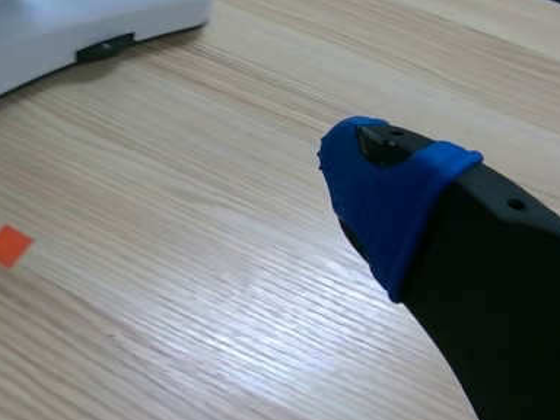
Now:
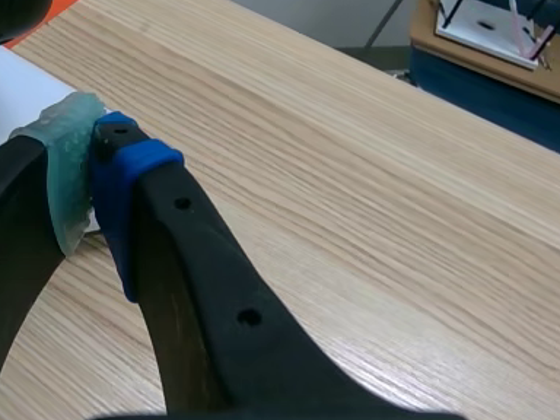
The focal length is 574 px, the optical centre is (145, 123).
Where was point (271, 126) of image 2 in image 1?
out of view
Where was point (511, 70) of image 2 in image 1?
out of view
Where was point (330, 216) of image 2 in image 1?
[323, 19]
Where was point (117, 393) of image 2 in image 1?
[210, 112]
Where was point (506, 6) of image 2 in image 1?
out of view
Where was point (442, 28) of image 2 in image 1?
out of view
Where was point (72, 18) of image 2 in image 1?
out of view
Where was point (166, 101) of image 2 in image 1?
out of view
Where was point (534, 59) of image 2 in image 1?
out of view
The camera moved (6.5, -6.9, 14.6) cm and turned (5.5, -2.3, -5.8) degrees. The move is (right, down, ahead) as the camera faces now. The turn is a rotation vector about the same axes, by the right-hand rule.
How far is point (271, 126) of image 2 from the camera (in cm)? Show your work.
In image 1: out of view, so can't triangulate
Estimated depth ≈ 32.1 cm
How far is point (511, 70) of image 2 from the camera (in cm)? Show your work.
In image 1: out of view, so can't triangulate
Estimated depth ≈ 86.0 cm
